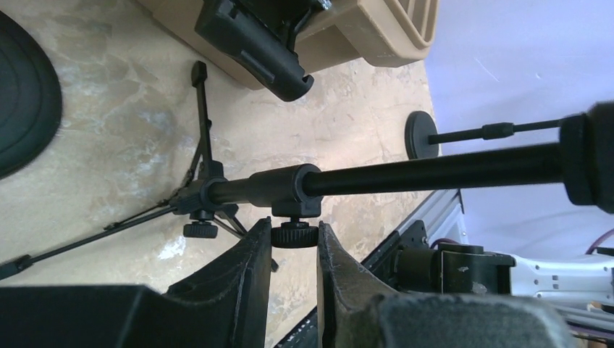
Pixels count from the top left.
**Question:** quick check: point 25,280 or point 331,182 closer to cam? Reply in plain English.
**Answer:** Of point 25,280 and point 331,182, the camera is closer to point 331,182.

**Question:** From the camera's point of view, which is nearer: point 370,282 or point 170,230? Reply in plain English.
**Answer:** Of point 370,282 and point 170,230, nearest the camera position is point 370,282.

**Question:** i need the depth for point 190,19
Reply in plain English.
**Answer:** In camera coordinates, point 190,19 has a depth of 22.4 centimeters.

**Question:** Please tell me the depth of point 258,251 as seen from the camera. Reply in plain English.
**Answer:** Judging by eye, point 258,251 is 10.2 centimeters from the camera.

